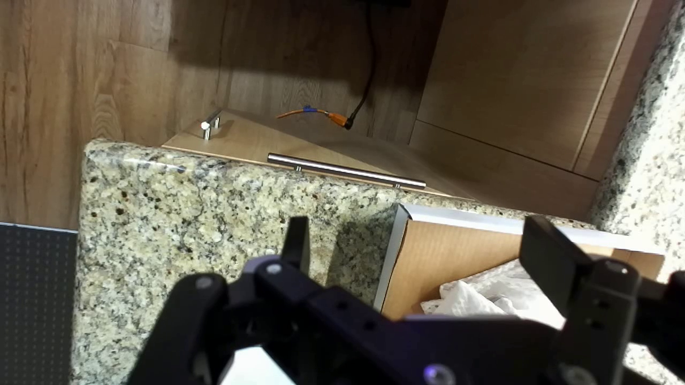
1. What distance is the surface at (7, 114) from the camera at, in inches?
41.1in from the camera.
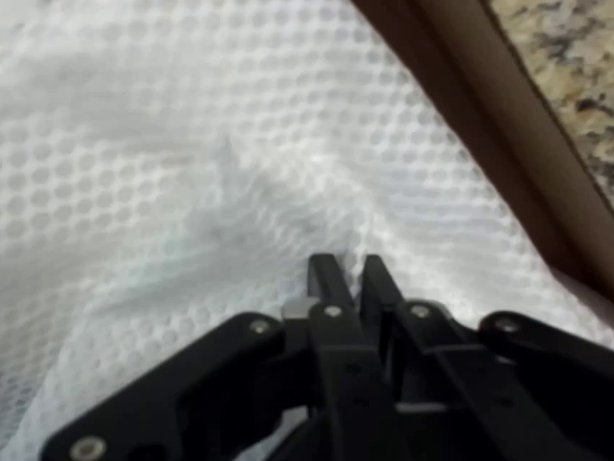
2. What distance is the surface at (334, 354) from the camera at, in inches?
4.1in from the camera.
